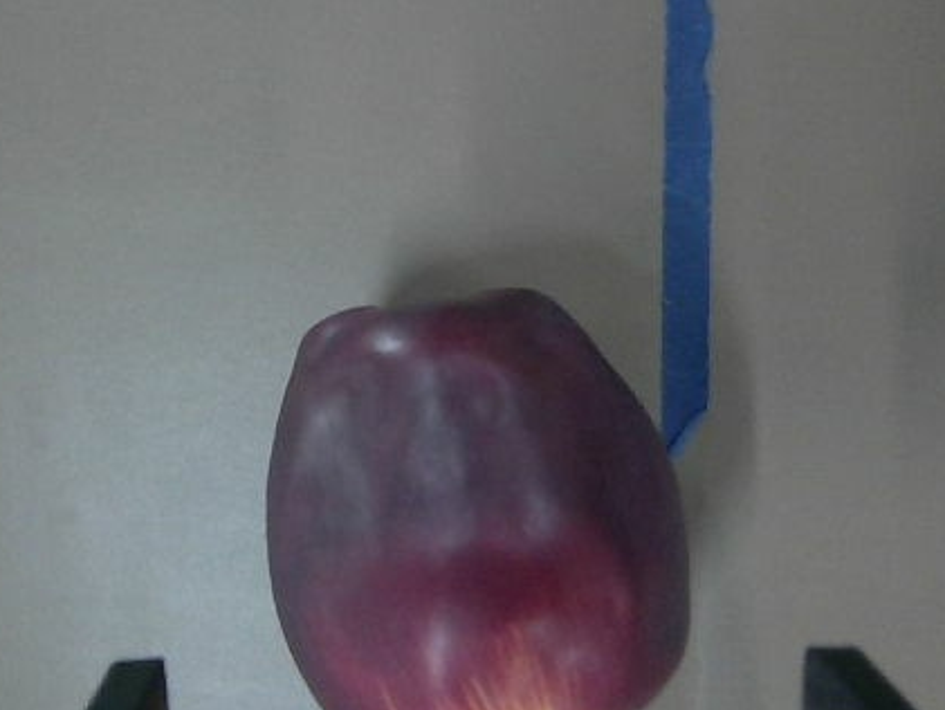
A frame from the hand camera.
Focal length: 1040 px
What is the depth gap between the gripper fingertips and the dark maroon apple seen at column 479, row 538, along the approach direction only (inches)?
0.7 inches in the pointing direction.
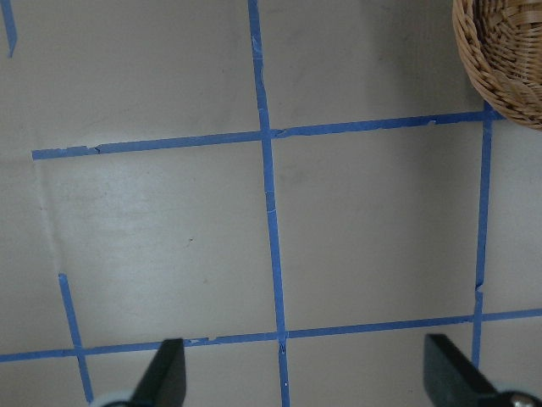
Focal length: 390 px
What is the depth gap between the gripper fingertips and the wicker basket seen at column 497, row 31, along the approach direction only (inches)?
9.7 inches in the pointing direction.
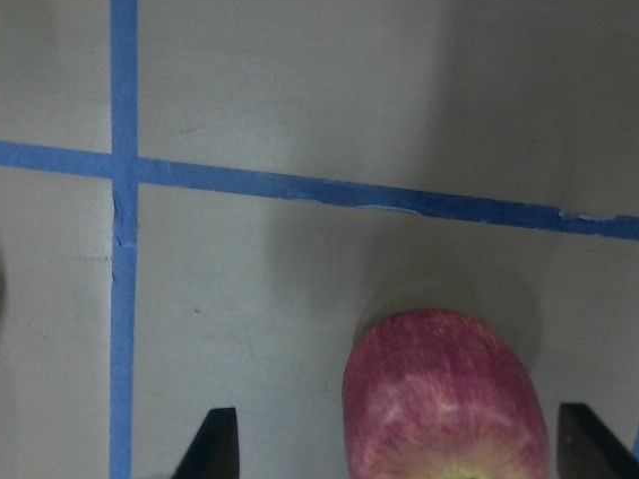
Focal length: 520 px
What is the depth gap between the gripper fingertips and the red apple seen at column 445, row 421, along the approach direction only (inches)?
0.3 inches in the pointing direction.
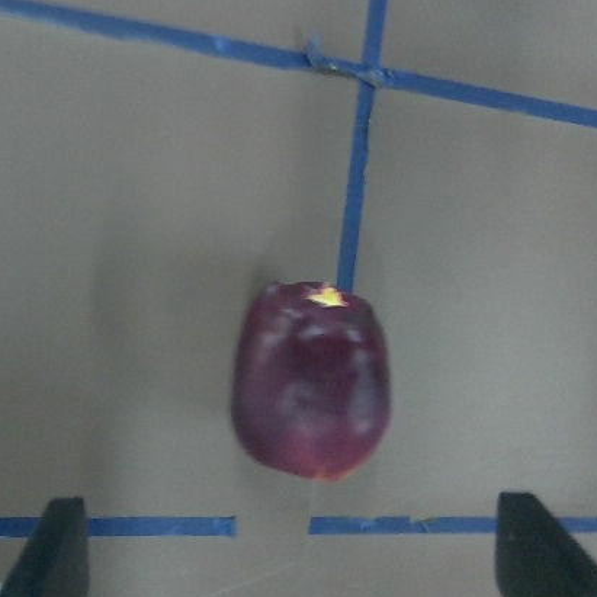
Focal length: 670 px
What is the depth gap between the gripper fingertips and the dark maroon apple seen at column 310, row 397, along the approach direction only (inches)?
5.4 inches in the pointing direction.
